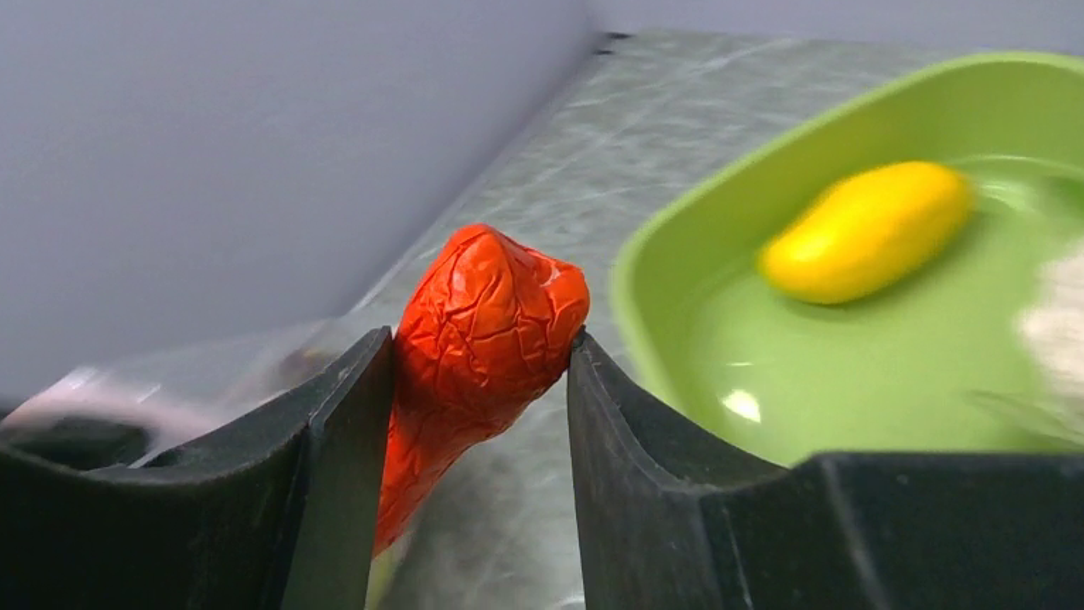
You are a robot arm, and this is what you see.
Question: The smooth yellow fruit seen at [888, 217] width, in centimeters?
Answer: The smooth yellow fruit seen at [888, 217]: about 6.5 cm.

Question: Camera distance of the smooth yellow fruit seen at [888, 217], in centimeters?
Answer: 34.6 cm from the camera.

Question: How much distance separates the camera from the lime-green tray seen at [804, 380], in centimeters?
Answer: Looks like 35.8 cm.

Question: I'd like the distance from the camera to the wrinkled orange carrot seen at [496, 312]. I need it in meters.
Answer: Maybe 0.131 m.

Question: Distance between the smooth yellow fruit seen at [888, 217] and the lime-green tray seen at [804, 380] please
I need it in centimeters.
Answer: About 10.4 cm apart.

